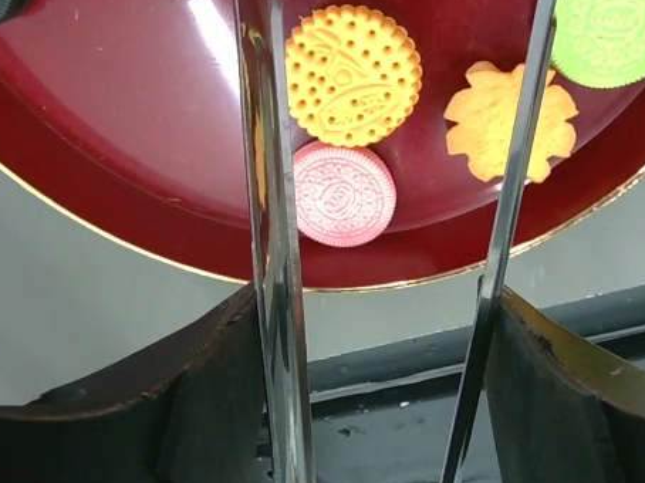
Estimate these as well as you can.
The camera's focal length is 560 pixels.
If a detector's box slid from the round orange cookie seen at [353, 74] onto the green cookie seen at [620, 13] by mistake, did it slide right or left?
Right.
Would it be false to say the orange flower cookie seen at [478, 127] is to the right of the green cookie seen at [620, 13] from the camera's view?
Yes.
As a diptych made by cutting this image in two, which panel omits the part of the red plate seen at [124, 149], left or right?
Right.
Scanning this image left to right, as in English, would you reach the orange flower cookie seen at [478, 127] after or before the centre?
After.
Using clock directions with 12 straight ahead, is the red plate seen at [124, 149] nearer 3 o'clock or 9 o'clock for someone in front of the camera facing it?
3 o'clock.
